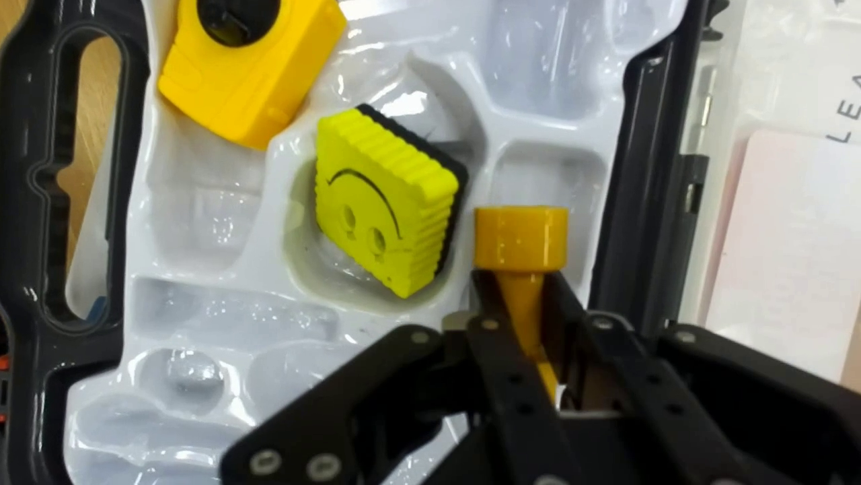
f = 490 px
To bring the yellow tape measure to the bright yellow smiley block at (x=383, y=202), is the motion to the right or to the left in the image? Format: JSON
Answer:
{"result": "right"}
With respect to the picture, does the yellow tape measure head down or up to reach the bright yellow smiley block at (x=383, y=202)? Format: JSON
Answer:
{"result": "down"}
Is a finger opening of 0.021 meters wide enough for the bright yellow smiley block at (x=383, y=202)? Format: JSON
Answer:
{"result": false}
